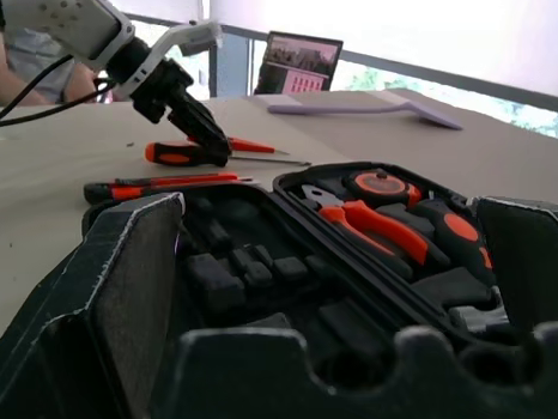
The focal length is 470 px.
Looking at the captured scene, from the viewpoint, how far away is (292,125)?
69.3cm

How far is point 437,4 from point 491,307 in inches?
38.57

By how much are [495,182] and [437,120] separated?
23.3 cm

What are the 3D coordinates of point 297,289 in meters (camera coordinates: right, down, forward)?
(0.012, 0.047, 0.286)

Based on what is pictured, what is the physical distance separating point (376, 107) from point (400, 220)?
0.48m

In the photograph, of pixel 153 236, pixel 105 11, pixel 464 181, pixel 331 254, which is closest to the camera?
pixel 153 236

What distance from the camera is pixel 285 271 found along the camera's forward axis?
0.935ft

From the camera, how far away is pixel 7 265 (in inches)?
12.76

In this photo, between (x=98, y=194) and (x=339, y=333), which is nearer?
(x=339, y=333)

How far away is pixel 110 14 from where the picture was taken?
40.1 centimetres

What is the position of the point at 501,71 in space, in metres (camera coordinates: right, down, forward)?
(0.471, -0.294, 0.970)

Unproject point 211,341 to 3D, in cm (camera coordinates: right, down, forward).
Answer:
(-0.7, 1.4, 5.1)

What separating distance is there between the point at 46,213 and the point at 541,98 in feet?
2.99

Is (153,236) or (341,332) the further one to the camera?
(341,332)

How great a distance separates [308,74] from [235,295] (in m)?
0.99

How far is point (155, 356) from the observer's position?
3.12 inches

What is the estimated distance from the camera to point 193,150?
1.657 ft

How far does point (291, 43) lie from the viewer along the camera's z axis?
122.4cm

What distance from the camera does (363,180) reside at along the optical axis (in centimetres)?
43.0

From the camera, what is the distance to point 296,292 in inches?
11.16

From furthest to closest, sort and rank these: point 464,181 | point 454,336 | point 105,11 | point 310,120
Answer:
point 310,120 > point 464,181 > point 105,11 > point 454,336

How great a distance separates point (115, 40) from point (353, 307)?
0.31m

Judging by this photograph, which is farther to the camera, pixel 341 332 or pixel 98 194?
pixel 98 194
